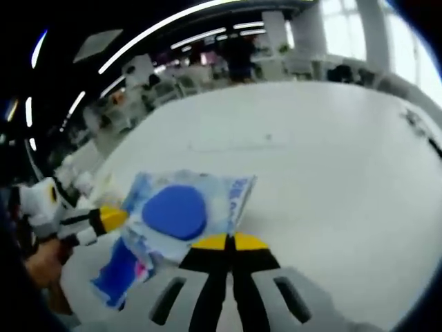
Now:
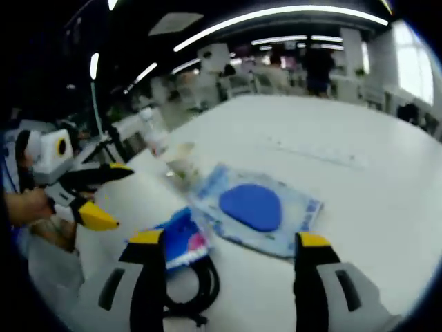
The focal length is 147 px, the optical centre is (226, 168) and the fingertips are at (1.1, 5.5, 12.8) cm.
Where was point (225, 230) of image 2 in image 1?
[150, 246]
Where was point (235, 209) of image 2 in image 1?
[157, 219]
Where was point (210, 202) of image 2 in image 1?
[135, 217]
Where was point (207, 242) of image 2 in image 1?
[147, 265]
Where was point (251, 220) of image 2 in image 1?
[173, 229]
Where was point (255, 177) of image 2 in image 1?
[175, 177]
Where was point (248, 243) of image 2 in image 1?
[171, 256]
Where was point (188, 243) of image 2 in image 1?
[134, 273]
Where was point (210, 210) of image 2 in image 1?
[135, 226]
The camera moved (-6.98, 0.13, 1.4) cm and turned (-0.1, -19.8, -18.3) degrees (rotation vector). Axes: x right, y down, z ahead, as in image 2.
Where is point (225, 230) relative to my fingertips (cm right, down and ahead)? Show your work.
Same point in image 1: (150, 246)
Lens distortion: too large to triangulate
Estimated depth ~ 20.2 cm
Right of the camera ~ -0.2 cm
Down from the camera ~ 9.1 cm
Offset = (right, down, depth) - fingertips = (-0.2, 9.1, 20.2) - (1.1, 5.5, 12.8) = (-1.3, 3.6, 7.4) cm
Between the fingers? no
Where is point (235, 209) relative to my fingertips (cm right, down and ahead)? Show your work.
Same point in image 1: (157, 219)
Lens distortion: too large to triangulate
Estimated depth ~ 22.4 cm
Right of the camera = (x - centre x) * depth / focal length = (235 - 226) * 22.4 / 147 = 1.4 cm
Down from the camera = (y - centre y) * depth / focal length = (209 - 168) * 22.4 / 147 = 6.2 cm
Offset = (right, down, depth) - fingertips = (1.4, 6.2, 22.4) - (1.1, 5.5, 12.8) = (0.3, 0.7, 9.6) cm
Between the fingers? no
